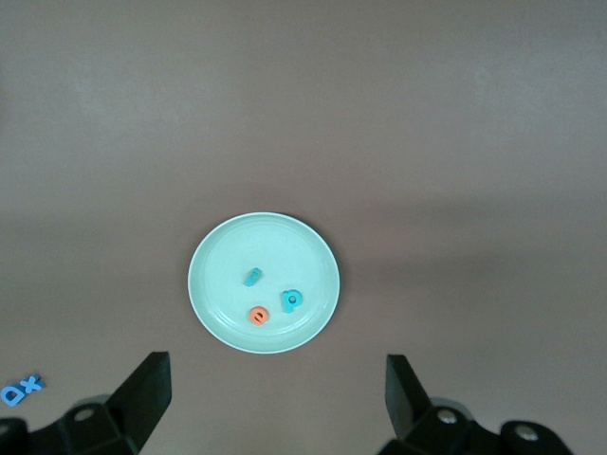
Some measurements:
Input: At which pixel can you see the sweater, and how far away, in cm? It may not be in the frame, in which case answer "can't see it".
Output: can't see it
Input: What distance is the spot at pixel <152, 228> from the camera at? Reply in plain English.
Output: From the viewpoint of this photo, the spot at pixel <152, 228> is 49cm away.
Input: Give the pixel coordinates of the green plate. It may not be in the frame, in which case answer "can't see it".
Output: <204, 275>
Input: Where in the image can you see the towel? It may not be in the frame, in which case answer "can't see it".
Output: can't see it
